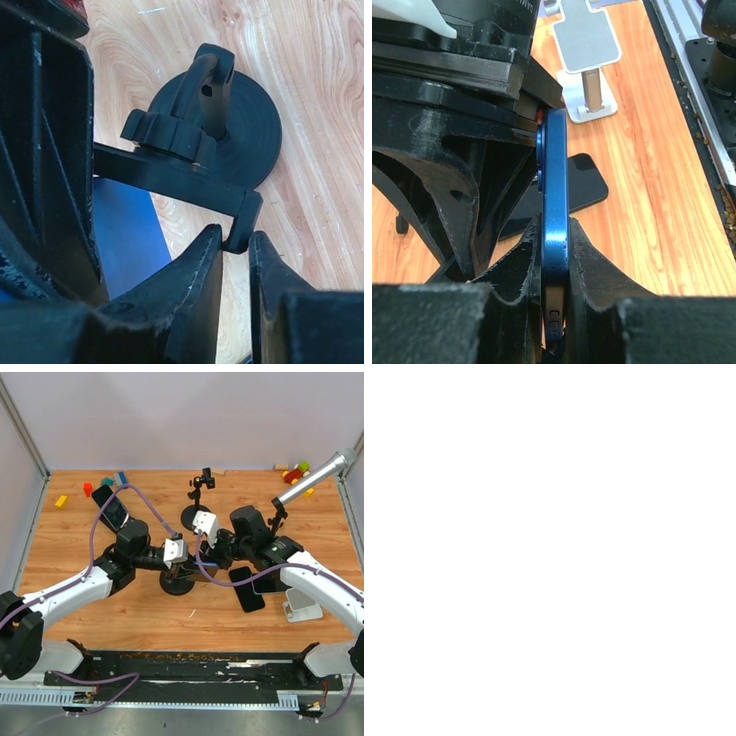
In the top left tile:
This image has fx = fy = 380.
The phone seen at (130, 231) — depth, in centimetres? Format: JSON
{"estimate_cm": 16.1}

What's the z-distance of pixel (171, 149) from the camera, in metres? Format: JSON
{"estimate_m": 0.139}

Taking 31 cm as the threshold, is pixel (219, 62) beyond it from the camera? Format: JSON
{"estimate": false}

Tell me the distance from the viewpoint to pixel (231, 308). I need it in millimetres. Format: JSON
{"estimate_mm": 312}

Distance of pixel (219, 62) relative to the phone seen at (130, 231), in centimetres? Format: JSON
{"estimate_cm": 8.4}

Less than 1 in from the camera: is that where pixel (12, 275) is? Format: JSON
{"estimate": false}

